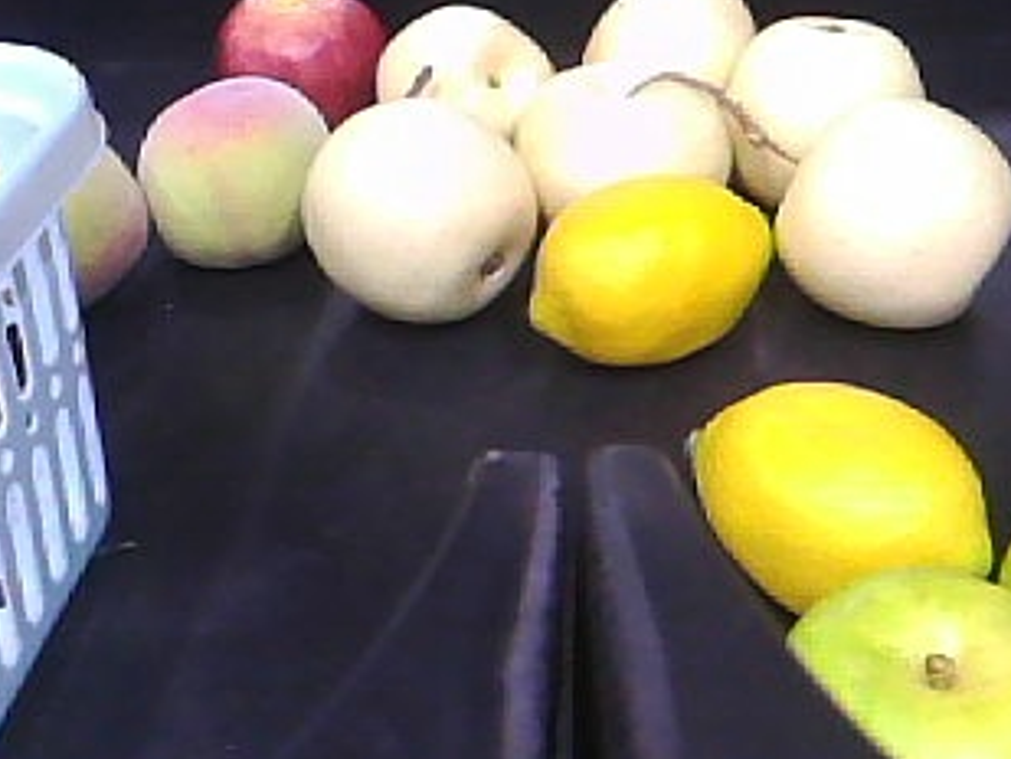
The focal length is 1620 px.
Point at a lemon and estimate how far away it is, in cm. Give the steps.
Location: (656, 260)
Endpoints: (534, 269), (763, 269)
Span in the image = 763 − 534 = 229 px
Real span ≈ 8.1 cm
Depth = focal length × real span / span in the image = 1620 × 8.1 / 229 = 57.3 cm
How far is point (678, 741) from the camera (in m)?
0.079
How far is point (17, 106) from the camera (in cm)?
46.8
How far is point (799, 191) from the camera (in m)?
0.573
